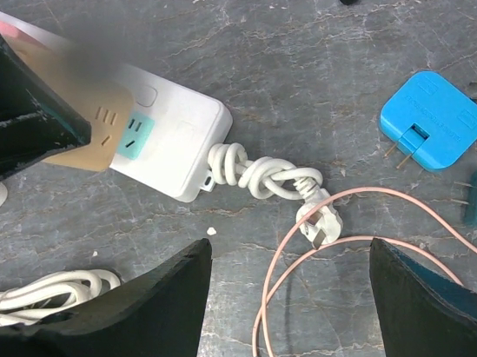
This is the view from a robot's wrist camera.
The straight-line distance between the blue plug located at (432, 118) and the power strip located at (188, 116) is 17.6 centimeters.
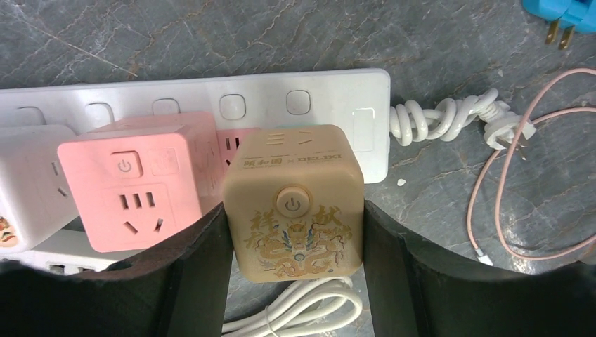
The straight-line distance between the tan cube plug located at (292, 180) and the blue plug located at (576, 15) is 23.7 centimeters.
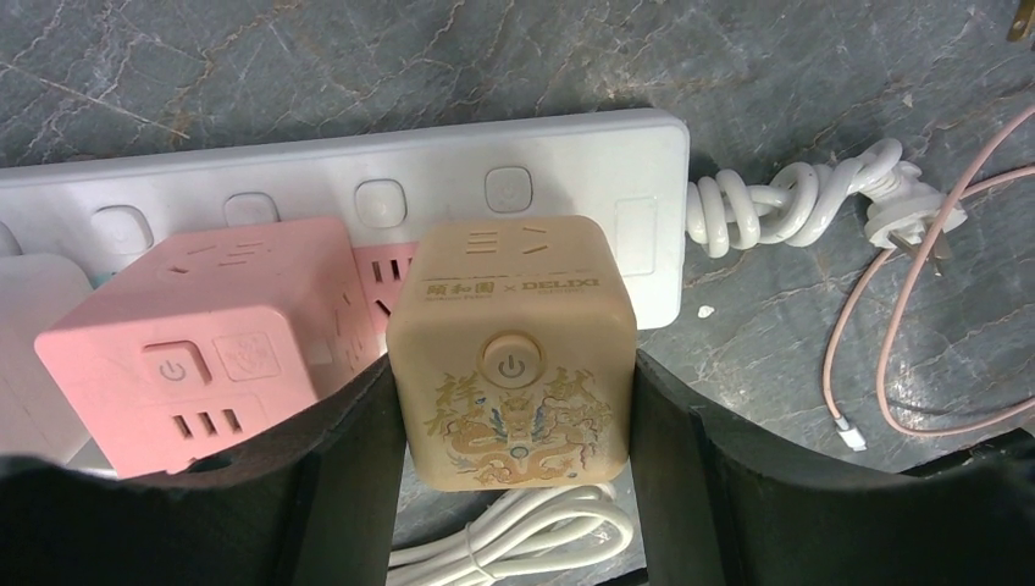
The straight-line distance between the power strip located at (595, 165) and the tan cube plug located at (512, 324) is 7.8 centimeters.
